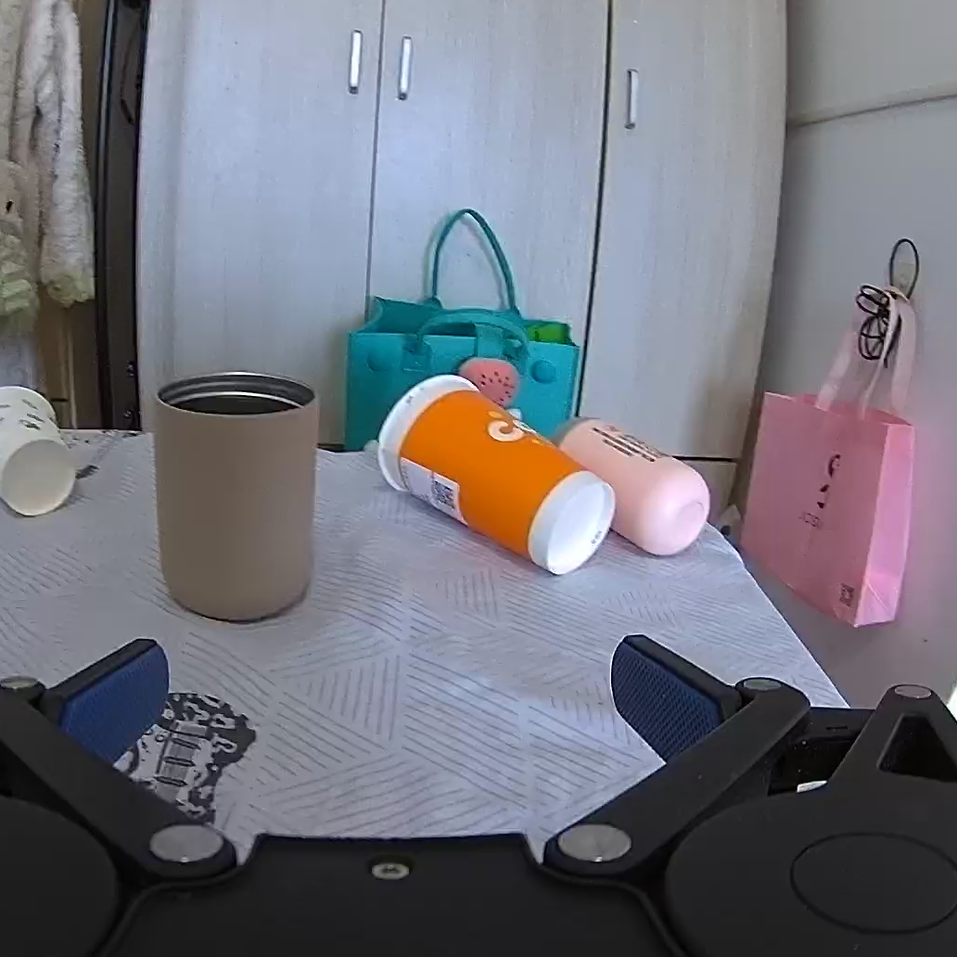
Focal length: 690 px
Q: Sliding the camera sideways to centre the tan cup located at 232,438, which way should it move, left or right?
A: Left.
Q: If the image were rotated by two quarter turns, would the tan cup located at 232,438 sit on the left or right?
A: Right.
